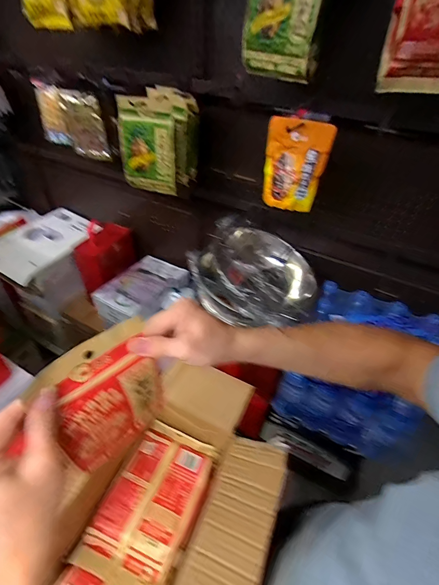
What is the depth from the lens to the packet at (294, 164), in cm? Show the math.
Opposite edges: (304, 118), (286, 210)
Real span across the view ~ 23.0 cm
Span in pixels = sqrt((304 - 286)**2 + (210 - 118)**2) = 94 px
Focal length ~ 300 px
Distance from the camera = focal length * real span / span in pixels = 300 * 23.0 / 94 = 73.4 cm
